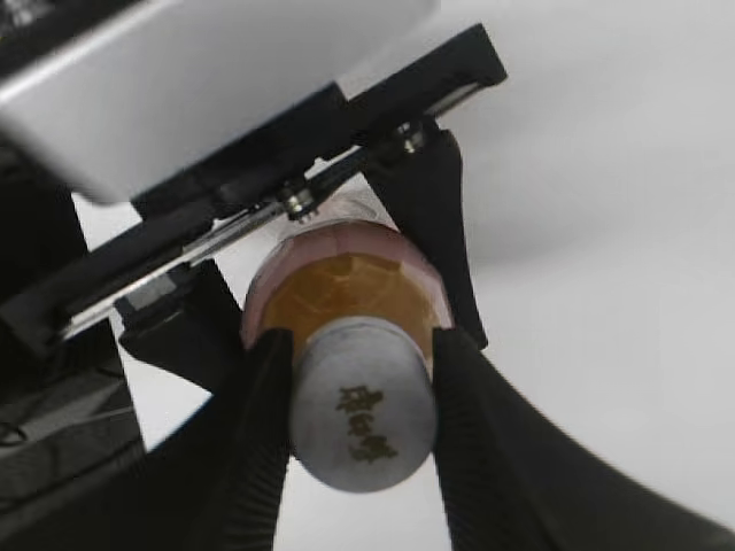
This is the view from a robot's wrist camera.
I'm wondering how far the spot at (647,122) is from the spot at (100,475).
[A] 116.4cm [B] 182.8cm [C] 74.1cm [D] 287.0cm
[A] 116.4cm
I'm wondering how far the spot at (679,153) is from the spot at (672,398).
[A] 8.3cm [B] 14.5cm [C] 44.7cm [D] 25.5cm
[B] 14.5cm
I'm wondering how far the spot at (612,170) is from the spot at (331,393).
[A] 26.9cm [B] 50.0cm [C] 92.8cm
[A] 26.9cm
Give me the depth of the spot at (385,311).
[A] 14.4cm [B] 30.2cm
[A] 14.4cm
